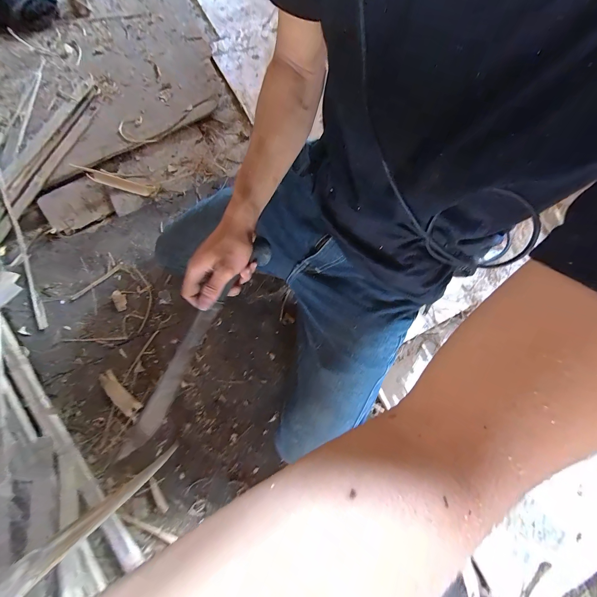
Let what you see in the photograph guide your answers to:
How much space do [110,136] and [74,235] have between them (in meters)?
0.324

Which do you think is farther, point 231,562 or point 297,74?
point 297,74

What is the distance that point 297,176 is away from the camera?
1.544 ft

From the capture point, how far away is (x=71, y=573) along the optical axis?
1.833ft

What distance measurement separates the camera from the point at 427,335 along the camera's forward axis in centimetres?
71.2

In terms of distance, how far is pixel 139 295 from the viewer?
73.5cm

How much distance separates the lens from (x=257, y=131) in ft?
1.216

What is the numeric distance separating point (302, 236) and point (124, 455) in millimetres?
675

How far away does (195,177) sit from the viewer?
2.619 ft

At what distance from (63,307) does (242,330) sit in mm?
493

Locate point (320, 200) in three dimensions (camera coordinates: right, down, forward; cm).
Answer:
(3.5, -15.1, 41.1)

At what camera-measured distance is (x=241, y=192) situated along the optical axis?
36.6 centimetres

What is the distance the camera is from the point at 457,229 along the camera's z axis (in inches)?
13.33

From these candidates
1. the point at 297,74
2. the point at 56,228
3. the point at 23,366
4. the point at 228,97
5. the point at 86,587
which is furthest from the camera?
the point at 228,97

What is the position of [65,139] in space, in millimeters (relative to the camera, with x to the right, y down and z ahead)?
(-710, -485, 809)

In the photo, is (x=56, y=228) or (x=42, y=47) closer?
(x=56, y=228)

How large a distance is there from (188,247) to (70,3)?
1142mm

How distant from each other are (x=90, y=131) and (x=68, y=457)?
0.913 metres

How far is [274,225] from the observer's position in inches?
20.06

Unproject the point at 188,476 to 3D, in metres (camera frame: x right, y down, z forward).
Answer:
(-0.262, 0.424, 0.631)

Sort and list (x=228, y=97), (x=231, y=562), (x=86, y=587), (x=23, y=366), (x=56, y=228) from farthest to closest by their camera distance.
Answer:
(x=228, y=97) > (x=56, y=228) > (x=23, y=366) > (x=86, y=587) > (x=231, y=562)

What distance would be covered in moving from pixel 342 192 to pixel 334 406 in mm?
360

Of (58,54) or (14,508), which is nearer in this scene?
(14,508)
